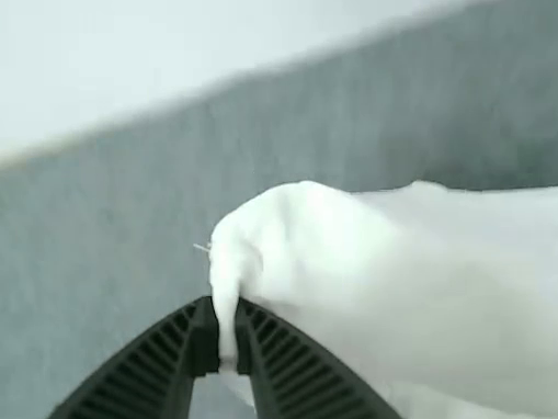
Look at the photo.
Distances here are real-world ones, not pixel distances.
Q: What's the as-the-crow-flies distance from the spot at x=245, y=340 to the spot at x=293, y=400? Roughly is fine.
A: about 3 cm
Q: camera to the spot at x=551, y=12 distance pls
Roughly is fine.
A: about 39 cm
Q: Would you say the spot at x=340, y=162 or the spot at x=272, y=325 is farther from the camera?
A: the spot at x=340, y=162
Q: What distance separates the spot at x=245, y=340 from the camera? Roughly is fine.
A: about 12 cm
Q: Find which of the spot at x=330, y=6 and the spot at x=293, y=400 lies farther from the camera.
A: the spot at x=330, y=6
